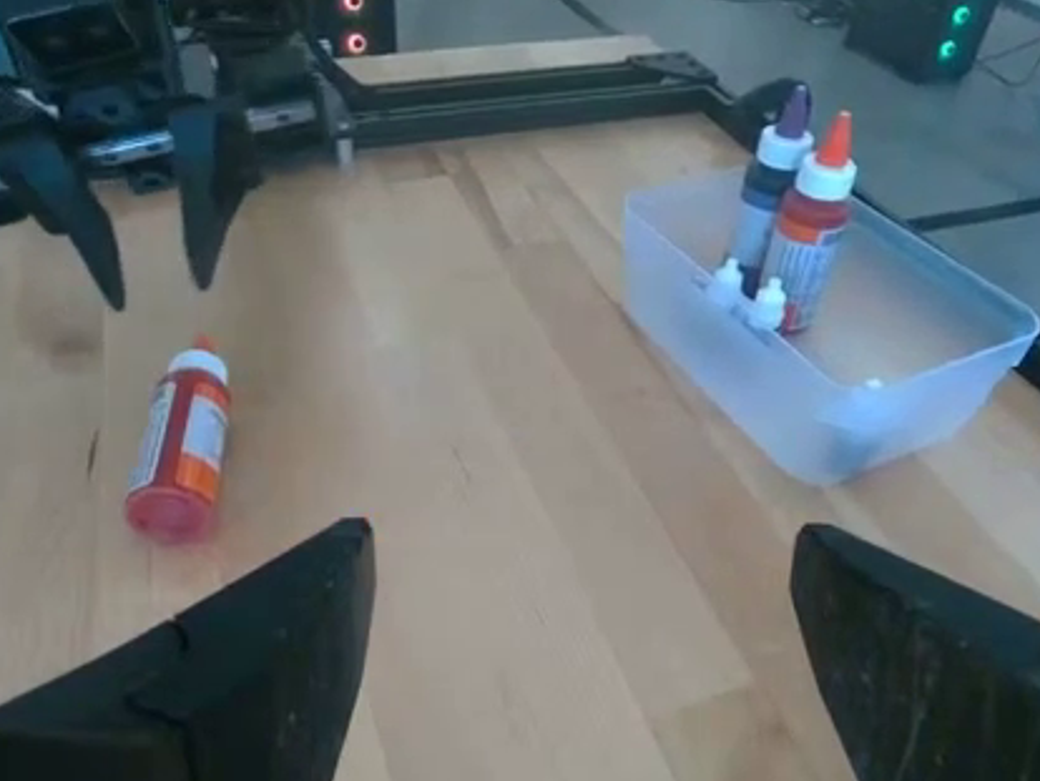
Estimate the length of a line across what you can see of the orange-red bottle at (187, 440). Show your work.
Actual size: about 3.2 cm
Opposite edges: (145, 435), (222, 445)
Size in pixels = sqrt((222 - 145)^2 + (445 - 435)^2) = 78 px
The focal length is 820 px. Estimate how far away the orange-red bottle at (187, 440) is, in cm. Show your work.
Depth = focal length * actual size / size in pixels = 820 * 3.2 / 78 = 33.6 cm
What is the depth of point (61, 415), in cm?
40.0
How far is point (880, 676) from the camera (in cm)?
8.5
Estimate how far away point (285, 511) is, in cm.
36.1
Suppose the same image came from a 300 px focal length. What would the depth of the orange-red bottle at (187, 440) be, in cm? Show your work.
Depth = focal length * actual size / size in pixels = 300 * 3.2 / 78 = 12.3 cm
